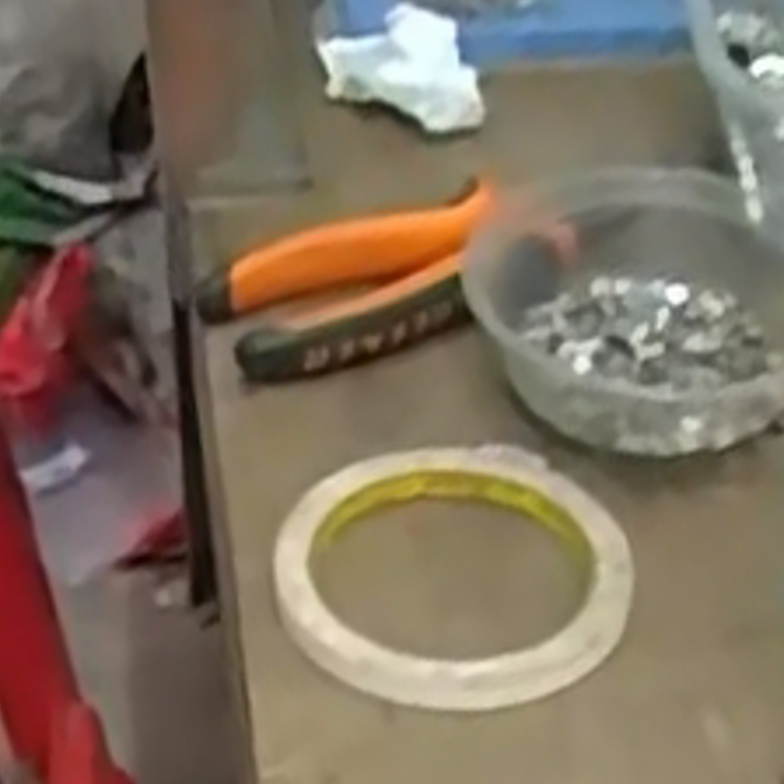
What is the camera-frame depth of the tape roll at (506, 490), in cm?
56.6
